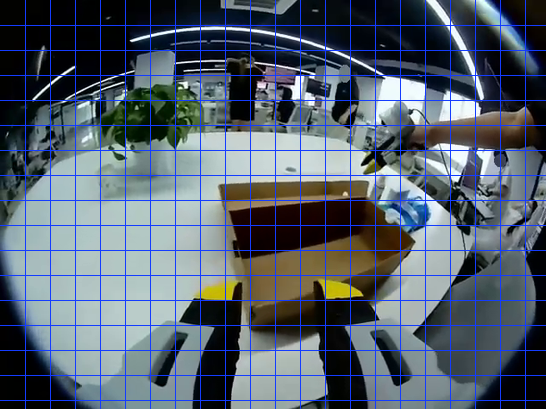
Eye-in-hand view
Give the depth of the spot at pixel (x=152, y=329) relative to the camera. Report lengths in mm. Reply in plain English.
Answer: Maybe 154 millimetres.
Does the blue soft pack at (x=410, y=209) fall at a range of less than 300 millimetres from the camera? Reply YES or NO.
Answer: NO.
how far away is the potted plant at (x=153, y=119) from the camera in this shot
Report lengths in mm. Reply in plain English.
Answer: The depth is 348 millimetres.
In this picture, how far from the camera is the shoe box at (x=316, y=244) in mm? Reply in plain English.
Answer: It's roughly 348 millimetres from the lens.
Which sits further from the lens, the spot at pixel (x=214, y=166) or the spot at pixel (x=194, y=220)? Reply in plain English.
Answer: The spot at pixel (x=214, y=166) is further away.
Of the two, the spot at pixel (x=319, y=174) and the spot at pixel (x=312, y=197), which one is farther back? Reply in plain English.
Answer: The spot at pixel (x=319, y=174) is the more distant one.
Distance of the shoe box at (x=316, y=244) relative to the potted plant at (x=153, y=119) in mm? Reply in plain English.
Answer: Somewhere around 499 millimetres.
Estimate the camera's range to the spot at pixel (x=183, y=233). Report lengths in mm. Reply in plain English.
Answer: The camera is 318 millimetres from the spot at pixel (x=183, y=233).
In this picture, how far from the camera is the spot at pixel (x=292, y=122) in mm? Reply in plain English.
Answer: Around 2621 millimetres.
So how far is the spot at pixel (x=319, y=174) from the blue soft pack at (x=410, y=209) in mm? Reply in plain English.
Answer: ~348 millimetres
